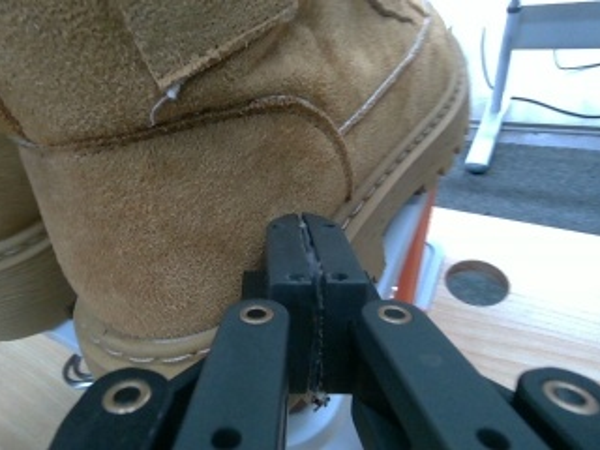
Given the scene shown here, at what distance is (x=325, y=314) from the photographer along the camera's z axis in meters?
0.080

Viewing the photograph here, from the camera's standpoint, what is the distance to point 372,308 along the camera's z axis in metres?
0.073

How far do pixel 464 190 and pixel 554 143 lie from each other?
1.270ft

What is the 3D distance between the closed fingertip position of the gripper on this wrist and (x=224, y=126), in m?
0.040

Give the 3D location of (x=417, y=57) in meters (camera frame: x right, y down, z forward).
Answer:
(0.050, -0.072, 0.179)

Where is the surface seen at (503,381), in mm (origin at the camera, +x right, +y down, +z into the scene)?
(143, 111, 300)

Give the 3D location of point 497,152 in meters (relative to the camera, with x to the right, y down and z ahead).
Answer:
(0.678, -0.249, 1.464)

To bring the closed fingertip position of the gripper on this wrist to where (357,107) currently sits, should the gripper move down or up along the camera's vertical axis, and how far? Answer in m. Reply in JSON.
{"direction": "up", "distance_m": 0.048}

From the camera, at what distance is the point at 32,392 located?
0.345 meters

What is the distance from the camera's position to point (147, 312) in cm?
10.7

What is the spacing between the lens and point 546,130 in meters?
1.508

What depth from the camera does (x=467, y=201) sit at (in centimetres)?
131.4

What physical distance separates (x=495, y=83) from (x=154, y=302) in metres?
1.689

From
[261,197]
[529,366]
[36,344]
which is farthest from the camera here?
[36,344]

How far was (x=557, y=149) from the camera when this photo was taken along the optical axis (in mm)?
1430

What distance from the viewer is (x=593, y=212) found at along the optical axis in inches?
47.76

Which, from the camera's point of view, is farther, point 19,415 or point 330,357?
point 19,415

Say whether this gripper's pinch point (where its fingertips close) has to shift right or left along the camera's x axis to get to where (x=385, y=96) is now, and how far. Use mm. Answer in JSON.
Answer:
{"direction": "right", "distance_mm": 34}

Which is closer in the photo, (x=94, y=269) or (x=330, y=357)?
(x=330, y=357)

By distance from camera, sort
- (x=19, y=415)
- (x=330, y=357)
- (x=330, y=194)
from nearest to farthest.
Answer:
1. (x=330, y=357)
2. (x=330, y=194)
3. (x=19, y=415)

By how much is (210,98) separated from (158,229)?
4.0 cm

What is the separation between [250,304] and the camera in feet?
0.234

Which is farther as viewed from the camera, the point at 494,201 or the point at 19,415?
the point at 494,201

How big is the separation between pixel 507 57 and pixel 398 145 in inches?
60.64

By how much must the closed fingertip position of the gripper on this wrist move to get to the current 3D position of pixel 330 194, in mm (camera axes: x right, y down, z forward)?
(11, -16, 21)

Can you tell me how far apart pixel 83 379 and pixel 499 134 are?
1.565 meters

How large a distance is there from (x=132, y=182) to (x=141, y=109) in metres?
0.020
